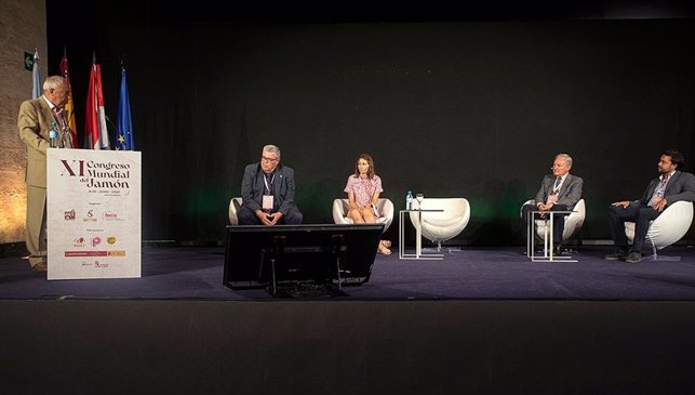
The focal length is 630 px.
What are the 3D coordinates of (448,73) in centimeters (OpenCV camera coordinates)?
(123, -152, 768)

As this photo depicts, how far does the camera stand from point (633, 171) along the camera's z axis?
7.58m

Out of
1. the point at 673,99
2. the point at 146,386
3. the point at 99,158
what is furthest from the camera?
the point at 673,99

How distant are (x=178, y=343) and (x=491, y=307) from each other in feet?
5.51

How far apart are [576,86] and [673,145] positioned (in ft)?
4.47

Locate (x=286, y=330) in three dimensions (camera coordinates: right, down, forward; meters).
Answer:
(-0.32, 0.70, 3.32)

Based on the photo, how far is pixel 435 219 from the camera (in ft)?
23.1

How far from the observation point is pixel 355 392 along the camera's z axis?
320cm

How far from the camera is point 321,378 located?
3.21 meters

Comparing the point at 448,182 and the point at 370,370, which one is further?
the point at 448,182

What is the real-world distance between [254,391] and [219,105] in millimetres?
5122

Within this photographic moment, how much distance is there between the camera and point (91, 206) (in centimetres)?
440

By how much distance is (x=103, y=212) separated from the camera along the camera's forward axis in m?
4.42

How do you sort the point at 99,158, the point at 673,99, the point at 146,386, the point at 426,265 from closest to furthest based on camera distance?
the point at 146,386
the point at 99,158
the point at 426,265
the point at 673,99

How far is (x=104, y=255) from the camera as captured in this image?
4460 mm

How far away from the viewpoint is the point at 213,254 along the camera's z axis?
6699 millimetres

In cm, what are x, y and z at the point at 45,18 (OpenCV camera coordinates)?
(-350, -207, 735)

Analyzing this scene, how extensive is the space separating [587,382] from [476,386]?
58 cm

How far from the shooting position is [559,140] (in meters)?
7.63

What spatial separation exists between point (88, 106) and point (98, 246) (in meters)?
2.71

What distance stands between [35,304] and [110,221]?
3.68 ft

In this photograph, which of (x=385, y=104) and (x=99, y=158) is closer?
(x=99, y=158)

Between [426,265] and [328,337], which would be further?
[426,265]
